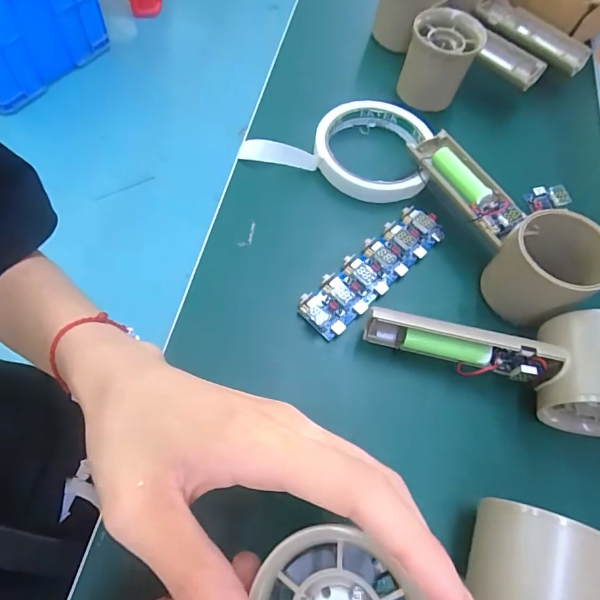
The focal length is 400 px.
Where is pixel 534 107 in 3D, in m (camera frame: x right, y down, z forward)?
(0.211, -0.173, 0.391)

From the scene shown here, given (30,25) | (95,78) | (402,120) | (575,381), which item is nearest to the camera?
(575,381)

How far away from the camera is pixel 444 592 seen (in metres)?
0.11

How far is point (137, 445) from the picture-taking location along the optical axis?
141 mm

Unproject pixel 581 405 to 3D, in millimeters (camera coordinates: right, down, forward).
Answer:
(163, 62, 241)

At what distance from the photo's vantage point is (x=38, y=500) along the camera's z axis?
0.31 m

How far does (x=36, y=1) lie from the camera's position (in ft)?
3.49

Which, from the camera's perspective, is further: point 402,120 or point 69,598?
point 402,120

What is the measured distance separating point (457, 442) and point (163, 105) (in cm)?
141.2

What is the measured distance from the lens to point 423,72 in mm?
348

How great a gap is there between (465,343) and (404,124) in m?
0.20

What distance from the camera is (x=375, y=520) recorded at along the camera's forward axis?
11.9cm

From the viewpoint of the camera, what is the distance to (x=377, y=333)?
0.26 meters

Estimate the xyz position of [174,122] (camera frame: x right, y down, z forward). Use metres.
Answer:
(-0.415, -0.577, 1.334)

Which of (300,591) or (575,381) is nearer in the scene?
(300,591)

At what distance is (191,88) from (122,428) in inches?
57.78

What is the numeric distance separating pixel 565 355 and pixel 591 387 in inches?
0.83

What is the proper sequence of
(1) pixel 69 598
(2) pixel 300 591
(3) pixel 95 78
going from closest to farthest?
(2) pixel 300 591, (1) pixel 69 598, (3) pixel 95 78

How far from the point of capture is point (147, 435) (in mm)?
142

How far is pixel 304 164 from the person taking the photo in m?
0.32

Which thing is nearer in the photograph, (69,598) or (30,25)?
(69,598)

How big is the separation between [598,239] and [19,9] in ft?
4.59

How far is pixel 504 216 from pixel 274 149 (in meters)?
0.17
